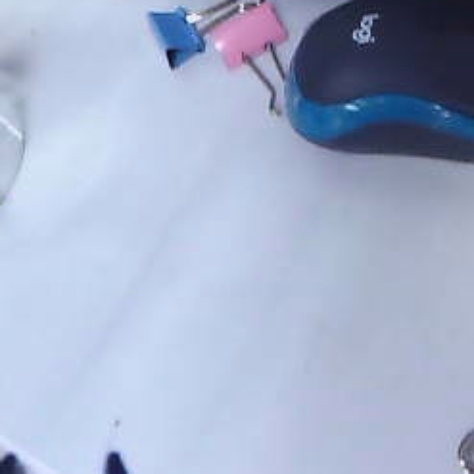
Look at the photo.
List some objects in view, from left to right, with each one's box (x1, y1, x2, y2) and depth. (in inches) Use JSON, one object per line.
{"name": "teal binder clip", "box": [148, 8, 205, 69], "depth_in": 14.0}
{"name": "pink binder clip", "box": [211, 0, 288, 115], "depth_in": 13.3}

